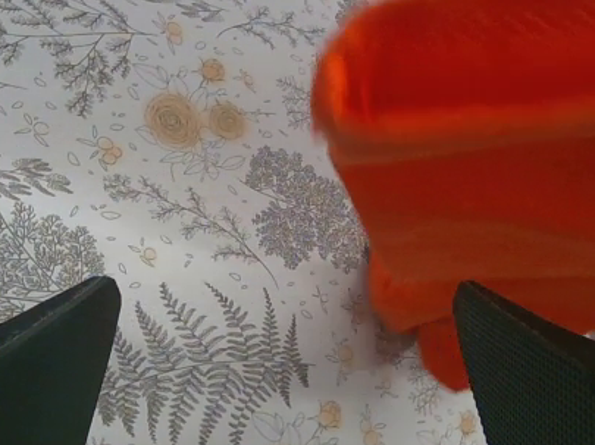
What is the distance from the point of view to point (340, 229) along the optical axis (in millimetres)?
436

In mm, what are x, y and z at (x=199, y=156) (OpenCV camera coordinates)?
(-65, -44, 381)

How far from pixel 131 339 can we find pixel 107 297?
0.610ft

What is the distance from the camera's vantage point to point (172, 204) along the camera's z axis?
14.15 inches

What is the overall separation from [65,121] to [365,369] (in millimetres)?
259

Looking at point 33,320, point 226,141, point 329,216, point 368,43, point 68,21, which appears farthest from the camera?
point 329,216

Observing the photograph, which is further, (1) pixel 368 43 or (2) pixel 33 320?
(2) pixel 33 320

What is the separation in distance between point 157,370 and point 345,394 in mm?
138

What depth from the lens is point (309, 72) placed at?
1.529ft

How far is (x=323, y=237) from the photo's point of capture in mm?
425

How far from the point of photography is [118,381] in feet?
1.016

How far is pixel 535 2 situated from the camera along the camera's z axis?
83 millimetres

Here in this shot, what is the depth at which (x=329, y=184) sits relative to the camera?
0.444 meters

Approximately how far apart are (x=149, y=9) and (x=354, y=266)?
0.768 ft

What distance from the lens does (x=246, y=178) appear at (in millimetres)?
398

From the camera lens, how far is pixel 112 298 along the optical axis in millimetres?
148

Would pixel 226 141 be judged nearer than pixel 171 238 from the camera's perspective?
No

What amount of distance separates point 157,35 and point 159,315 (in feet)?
0.621

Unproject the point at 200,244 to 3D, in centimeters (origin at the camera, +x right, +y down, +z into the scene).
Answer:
(-6.1, 1.4, 36.3)

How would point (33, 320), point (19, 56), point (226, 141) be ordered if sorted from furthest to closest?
point (226, 141)
point (19, 56)
point (33, 320)

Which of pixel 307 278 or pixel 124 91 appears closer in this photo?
pixel 124 91

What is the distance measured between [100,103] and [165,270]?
110mm

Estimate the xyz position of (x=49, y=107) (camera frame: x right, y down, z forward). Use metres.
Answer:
(-0.144, -0.066, 0.330)
